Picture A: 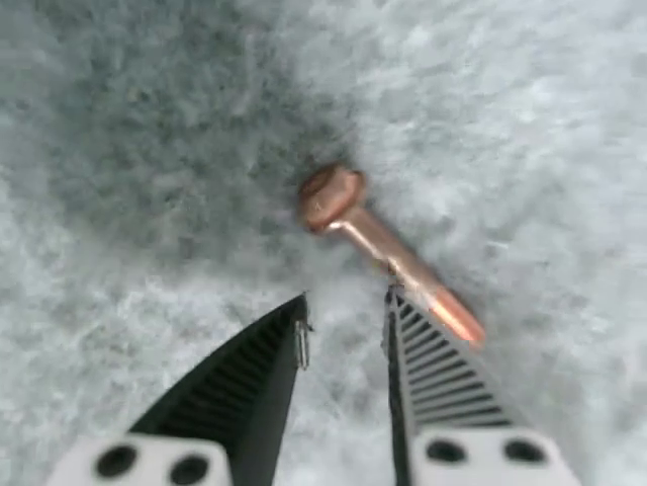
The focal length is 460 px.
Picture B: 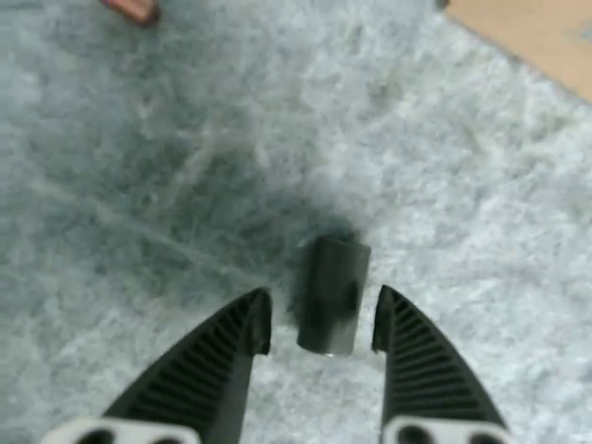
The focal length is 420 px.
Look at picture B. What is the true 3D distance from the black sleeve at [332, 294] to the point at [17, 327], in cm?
~9.6 centimetres
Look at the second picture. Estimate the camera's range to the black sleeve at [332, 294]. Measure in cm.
~12.3 centimetres
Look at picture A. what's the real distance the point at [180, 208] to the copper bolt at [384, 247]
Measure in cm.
~5.5 centimetres
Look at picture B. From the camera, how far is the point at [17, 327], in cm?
~12.6 centimetres
